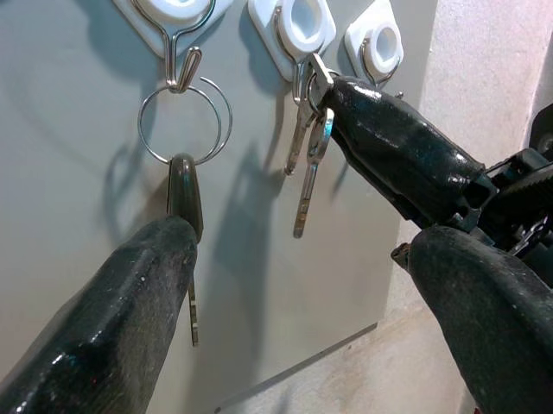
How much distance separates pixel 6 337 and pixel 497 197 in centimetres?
18.1

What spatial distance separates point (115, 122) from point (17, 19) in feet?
0.128

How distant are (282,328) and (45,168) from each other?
15.7 centimetres

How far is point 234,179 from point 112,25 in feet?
0.258

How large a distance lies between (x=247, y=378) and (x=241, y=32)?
0.188 meters

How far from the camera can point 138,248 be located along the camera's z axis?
0.240 feet

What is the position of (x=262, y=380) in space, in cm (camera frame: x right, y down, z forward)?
(-1.1, 10.8, 21.9)

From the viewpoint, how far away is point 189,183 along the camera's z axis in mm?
129

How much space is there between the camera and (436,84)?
0.276 meters

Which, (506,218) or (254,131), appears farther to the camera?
(254,131)

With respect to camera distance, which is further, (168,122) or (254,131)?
(254,131)

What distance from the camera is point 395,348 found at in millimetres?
341

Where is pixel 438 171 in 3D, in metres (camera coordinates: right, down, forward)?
(0.059, -0.014, 0.130)

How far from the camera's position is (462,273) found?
7.8cm

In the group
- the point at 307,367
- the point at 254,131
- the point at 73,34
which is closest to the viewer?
the point at 73,34

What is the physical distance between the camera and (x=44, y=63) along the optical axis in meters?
0.111

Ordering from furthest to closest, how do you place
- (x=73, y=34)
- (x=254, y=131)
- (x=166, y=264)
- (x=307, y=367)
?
(x=307, y=367) → (x=254, y=131) → (x=73, y=34) → (x=166, y=264)

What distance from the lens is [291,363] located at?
0.235m

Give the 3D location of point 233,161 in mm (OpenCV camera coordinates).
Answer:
(-22, -23, 166)

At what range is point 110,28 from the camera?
0.392ft

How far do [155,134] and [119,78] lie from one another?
2.4 centimetres

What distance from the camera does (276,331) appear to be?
215 mm

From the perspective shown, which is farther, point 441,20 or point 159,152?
point 441,20
